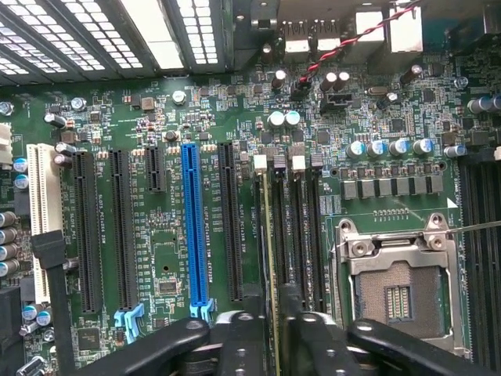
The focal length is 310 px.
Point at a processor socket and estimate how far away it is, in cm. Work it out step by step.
Position in the image: (396, 289)
Opposite edges: (332, 292), (458, 284)
Size in pixels = sqrt((458 - 332)^2 + (292 - 284)^2) = 126 px
Physical size ≈ 7.7 cm
Distance from the camera = focal length * physical size / size in pixels = 310 * 7.7 / 126 = 18.9 cm
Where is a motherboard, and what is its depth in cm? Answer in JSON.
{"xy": [172, 258], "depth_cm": 18.0}
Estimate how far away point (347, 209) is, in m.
0.183
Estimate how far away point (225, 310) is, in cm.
17.9
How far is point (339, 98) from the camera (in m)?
0.175
